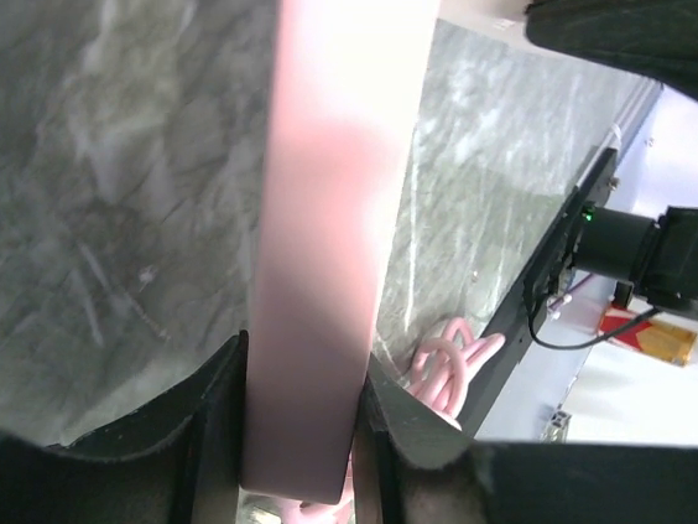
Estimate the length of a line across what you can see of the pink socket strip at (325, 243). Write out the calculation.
Physical size: about 2.6 cm
Endpoints: (260, 237), (390, 249)
Size in the image = sqrt((390 - 260)^2 + (249 - 237)^2) = 131 px
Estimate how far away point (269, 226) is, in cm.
9.4
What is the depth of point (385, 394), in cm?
10.1
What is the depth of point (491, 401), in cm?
46.9
